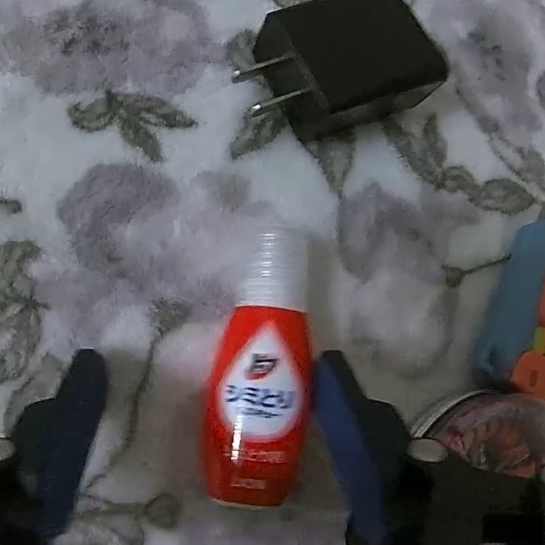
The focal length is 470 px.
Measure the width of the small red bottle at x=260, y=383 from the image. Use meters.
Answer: 0.026 meters
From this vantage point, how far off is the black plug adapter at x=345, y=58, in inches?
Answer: It's roughly 5.2 inches from the lens.
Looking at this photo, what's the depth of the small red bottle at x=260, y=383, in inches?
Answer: The small red bottle at x=260, y=383 sits about 4.5 inches away.
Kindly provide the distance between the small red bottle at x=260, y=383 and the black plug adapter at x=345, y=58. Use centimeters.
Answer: My estimate is 9.7 centimeters.
